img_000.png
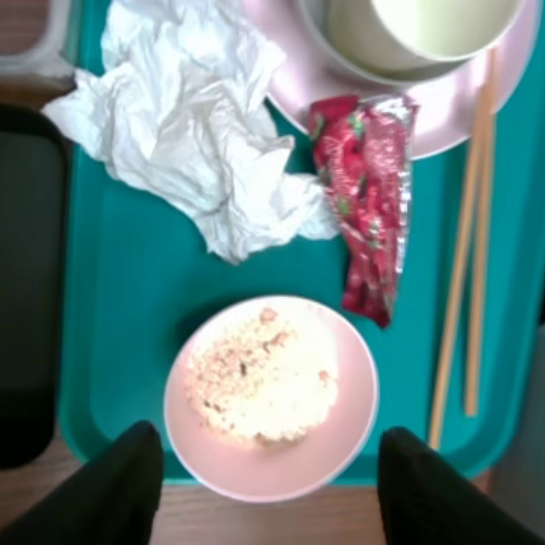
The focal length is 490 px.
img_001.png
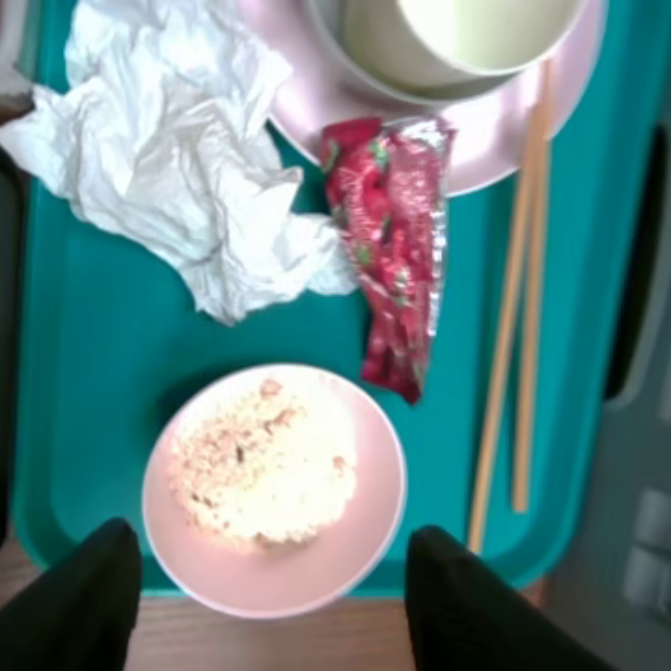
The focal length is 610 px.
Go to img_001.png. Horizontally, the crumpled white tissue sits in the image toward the left.
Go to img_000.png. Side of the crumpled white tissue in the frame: left.
